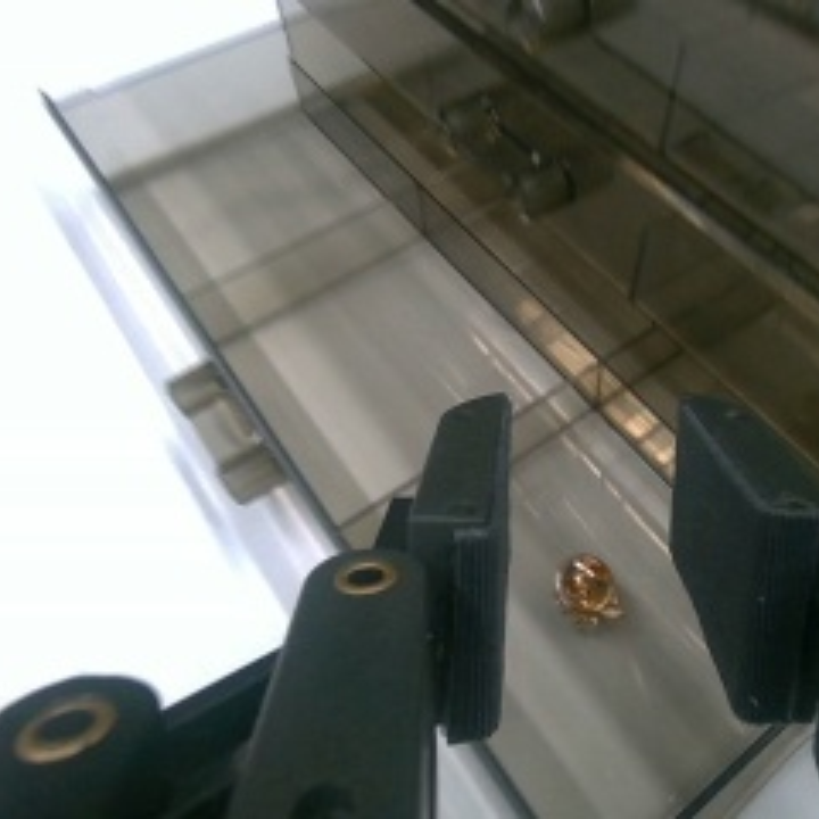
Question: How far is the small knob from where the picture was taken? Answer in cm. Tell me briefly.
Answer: The small knob lies at roughly 15.4cm from the camera.

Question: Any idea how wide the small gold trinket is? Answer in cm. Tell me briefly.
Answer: The small gold trinket is approximately 1.2cm in width.

